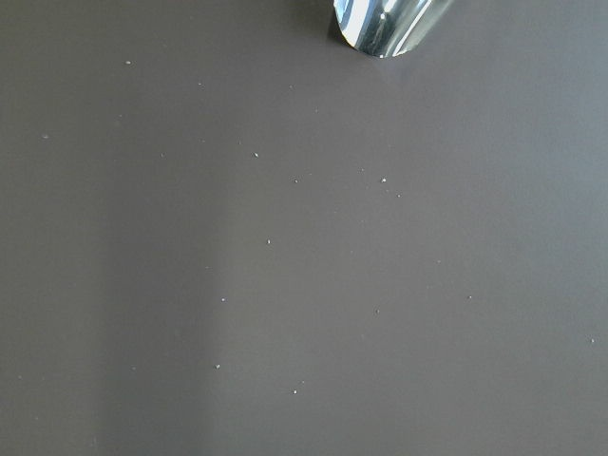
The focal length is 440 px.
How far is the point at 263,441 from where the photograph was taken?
374 millimetres

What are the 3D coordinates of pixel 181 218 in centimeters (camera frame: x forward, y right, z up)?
(34.9, -9.8, 0.7)

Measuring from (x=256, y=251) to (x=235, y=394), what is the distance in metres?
0.123

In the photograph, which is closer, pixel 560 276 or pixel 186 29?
pixel 186 29

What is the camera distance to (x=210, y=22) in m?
0.333

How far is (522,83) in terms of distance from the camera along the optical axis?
0.347m

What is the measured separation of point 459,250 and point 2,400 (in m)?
0.397

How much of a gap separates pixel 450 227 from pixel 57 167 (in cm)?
31.5

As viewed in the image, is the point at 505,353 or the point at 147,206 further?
the point at 505,353

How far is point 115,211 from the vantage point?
0.347 meters

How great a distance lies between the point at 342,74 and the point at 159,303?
234mm

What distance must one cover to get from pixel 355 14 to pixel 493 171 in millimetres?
163

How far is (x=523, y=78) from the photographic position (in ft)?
1.138

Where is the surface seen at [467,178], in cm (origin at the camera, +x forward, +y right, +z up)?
(35.5, 13.1, 3.9)

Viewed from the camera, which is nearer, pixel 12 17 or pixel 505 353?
pixel 12 17

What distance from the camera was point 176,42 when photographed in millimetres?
334

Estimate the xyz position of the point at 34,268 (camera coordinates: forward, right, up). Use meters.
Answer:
(0.349, -0.216, -0.033)

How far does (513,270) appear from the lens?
1.198 feet

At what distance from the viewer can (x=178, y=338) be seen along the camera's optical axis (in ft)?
1.184

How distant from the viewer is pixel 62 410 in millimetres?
364

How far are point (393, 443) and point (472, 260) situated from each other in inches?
6.74
